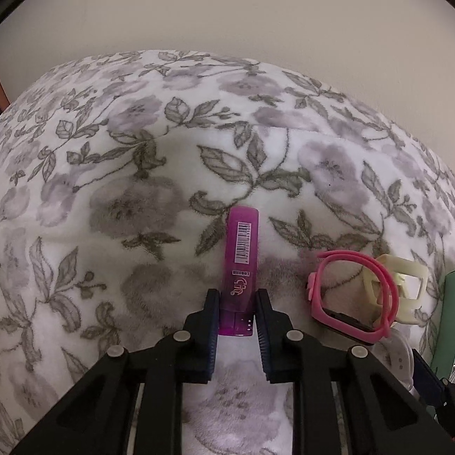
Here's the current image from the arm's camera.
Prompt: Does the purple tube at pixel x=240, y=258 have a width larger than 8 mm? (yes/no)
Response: yes

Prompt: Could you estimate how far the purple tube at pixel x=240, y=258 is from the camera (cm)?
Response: The estimated depth of the purple tube at pixel x=240, y=258 from the camera is 12.6 cm.

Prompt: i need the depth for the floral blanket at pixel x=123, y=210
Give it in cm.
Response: Looking through the camera, the floral blanket at pixel x=123, y=210 is about 14.2 cm away.

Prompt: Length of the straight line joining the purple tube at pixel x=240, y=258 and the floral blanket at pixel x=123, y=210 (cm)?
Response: Between the purple tube at pixel x=240, y=258 and the floral blanket at pixel x=123, y=210, the distance is 9.2 cm.

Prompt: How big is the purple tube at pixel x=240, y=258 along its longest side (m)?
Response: Based on the photo, the length of the purple tube at pixel x=240, y=258 is estimated at 0.080 m.

